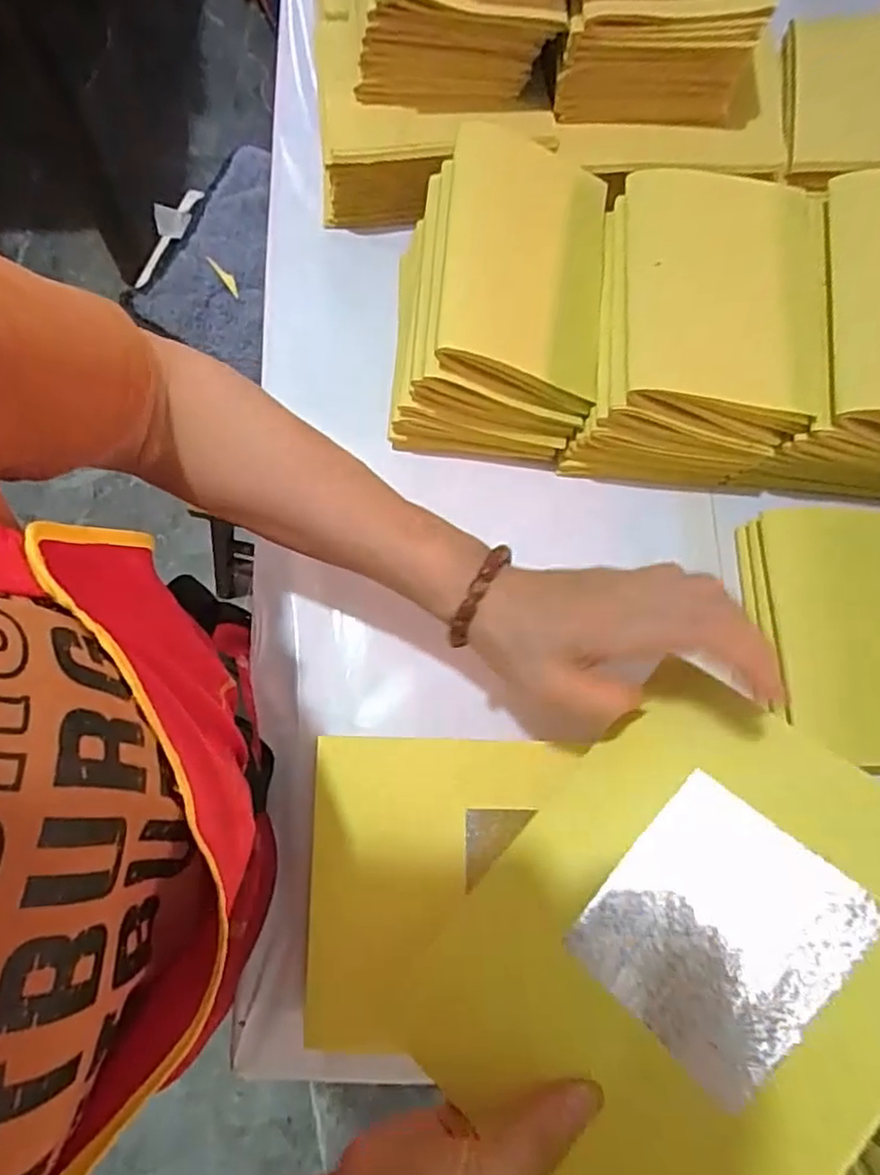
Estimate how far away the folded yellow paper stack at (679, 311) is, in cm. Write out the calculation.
Edge pixels: (694, 170), (694, 488)
Physical span ≈ 21.2 cm
Apparent span = 488 − 170 = 318 px
Focal length ≈ 680 px
Distance from the camera = focal length × physical span / apparent span = 680 × 21.2 / 318 = 45.3 cm
